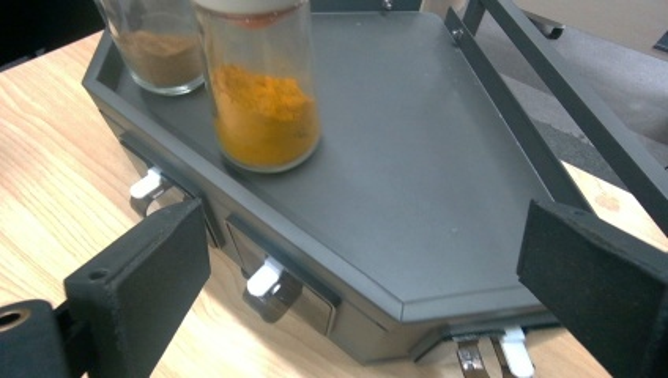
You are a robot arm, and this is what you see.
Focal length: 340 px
Question: How far does the yellow jar at column 263, row 95 lie from the point of view of this shot?
Answer: ~15.6 cm.

Question: Give me the range from the camera to the point at column 599, row 285.
Answer: ~7.0 cm.

Question: Depth of the point at column 547, row 246 from the viewer?
Answer: ~8.3 cm.

Question: How far away from the viewer does the point at column 619, row 172 sit?
Answer: ~16.0 cm.

Question: Out of the point at column 336, row 232 and the point at column 89, row 131, which one is the farther away?
Answer: The point at column 89, row 131.

Question: Distance from camera to the point at column 355, row 318: does it exceed 40 cm? Write 1 for yes and 0 for no.
Answer: 0

Question: Estimate the camera's range to the point at column 263, row 98.
Answer: ~15.7 cm.

